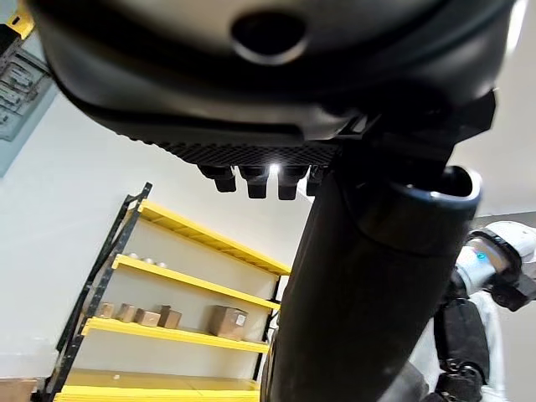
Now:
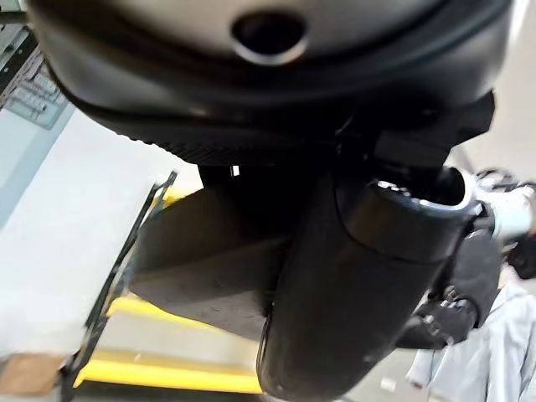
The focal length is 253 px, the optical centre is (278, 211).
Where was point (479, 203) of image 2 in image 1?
hidden
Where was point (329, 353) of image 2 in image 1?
on the gripper
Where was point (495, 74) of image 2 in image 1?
on the gripper
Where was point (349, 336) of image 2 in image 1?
on the gripper
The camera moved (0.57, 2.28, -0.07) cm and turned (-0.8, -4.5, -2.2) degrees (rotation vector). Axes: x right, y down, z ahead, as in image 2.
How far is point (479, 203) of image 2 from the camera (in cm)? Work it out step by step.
Same point in image 1: hidden, so can't triangulate
Depth ≈ 25.2 cm
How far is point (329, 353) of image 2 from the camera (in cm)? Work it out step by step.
Same point in image 1: it moves with the camera, so can't triangulate
Depth ≈ 9.7 cm
